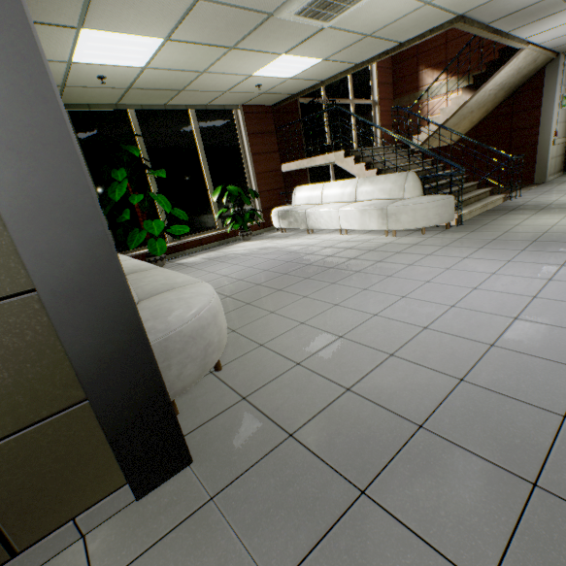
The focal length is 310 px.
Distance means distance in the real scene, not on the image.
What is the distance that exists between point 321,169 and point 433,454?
10.2 metres

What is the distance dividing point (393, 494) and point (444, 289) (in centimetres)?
242

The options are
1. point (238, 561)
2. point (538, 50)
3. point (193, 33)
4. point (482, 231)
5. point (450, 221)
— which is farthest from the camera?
point (538, 50)

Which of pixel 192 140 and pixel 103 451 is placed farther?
pixel 192 140

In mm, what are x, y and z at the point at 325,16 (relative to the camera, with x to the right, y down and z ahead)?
(566, -3480, 4162)

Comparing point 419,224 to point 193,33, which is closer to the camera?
point 193,33

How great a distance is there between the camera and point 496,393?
5.69 feet

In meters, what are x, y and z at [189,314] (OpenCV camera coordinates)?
(-0.63, 0.21, 2.13)

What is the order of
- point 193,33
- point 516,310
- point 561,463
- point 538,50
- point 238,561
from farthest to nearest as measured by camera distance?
1. point 538,50
2. point 193,33
3. point 516,310
4. point 561,463
5. point 238,561

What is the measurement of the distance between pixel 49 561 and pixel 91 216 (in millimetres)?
1460

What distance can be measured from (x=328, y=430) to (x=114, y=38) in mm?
5067

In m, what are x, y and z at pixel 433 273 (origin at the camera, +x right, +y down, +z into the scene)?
(1.84, -0.11, 3.72)

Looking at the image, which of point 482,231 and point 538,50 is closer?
point 482,231

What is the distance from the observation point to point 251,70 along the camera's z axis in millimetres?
5869

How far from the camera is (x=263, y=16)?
4.07m

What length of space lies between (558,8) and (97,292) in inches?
322

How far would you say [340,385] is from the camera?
205 cm

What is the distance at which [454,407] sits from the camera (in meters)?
1.70

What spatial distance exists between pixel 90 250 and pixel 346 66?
23.3 ft

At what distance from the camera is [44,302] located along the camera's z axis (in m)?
1.19

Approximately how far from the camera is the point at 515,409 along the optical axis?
161cm

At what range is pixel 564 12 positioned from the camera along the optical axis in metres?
5.46

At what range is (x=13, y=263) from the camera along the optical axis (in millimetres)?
1145
